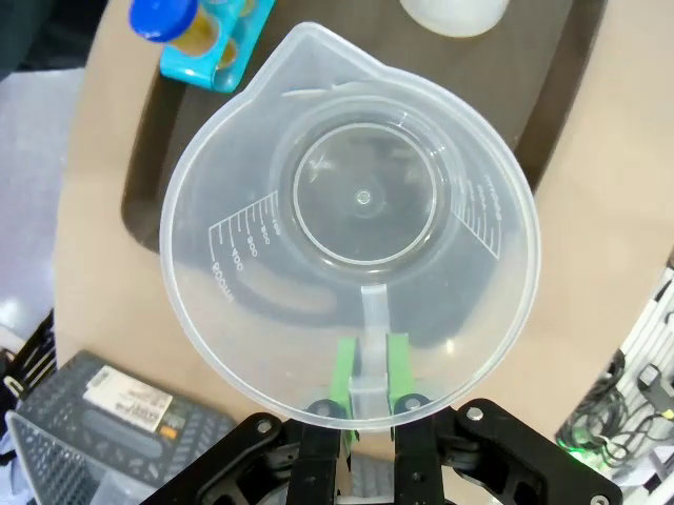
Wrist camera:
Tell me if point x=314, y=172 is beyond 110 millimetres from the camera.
Yes.

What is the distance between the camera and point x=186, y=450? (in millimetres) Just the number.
300

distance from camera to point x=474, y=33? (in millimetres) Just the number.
231

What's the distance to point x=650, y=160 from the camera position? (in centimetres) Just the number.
27.0

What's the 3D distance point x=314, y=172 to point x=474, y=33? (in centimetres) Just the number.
17.3

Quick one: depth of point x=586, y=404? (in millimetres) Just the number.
512

